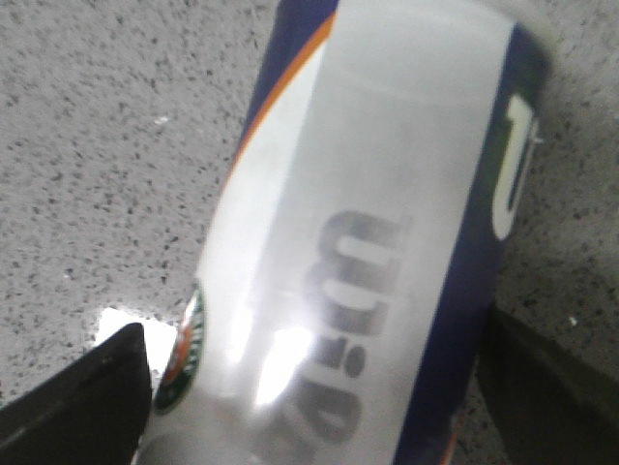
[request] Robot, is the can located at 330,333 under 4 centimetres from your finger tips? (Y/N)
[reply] Y
